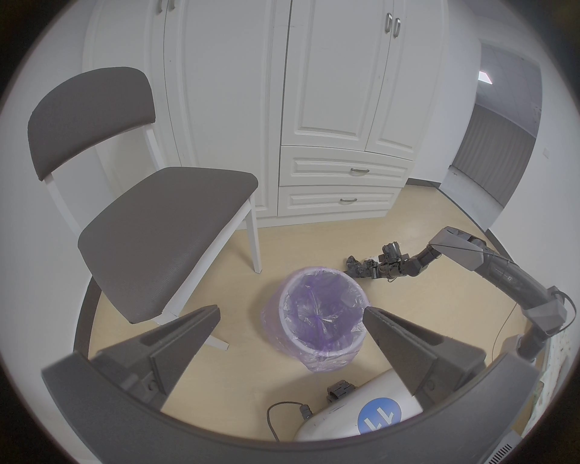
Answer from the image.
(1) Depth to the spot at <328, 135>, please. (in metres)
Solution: 0.566 metres.
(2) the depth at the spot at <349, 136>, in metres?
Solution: 0.579 metres.
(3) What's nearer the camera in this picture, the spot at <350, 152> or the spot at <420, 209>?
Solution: The spot at <350, 152>.
